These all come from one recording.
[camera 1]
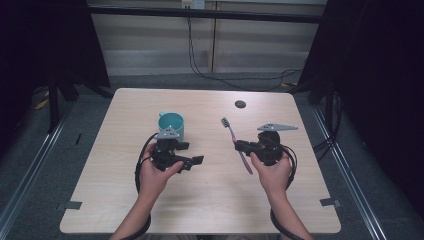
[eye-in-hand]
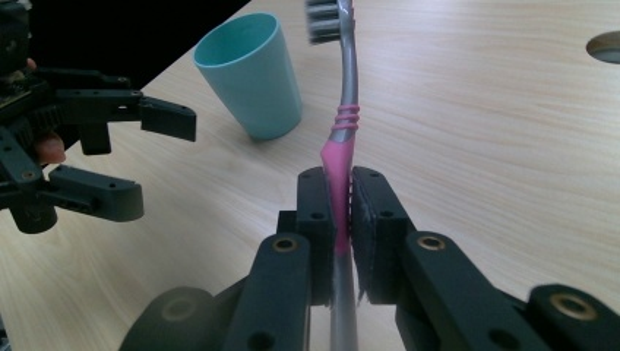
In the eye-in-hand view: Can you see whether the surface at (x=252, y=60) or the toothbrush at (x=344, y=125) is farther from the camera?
The surface at (x=252, y=60).
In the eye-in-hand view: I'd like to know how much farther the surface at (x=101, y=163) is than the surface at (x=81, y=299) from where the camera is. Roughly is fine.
13 centimetres.
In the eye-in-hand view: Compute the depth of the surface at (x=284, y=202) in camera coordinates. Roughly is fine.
29 centimetres.
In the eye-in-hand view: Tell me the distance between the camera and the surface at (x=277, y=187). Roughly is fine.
30 centimetres.
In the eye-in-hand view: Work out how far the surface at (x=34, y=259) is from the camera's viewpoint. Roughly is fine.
35 centimetres.
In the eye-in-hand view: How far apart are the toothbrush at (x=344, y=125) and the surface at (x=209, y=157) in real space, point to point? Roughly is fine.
29 centimetres.
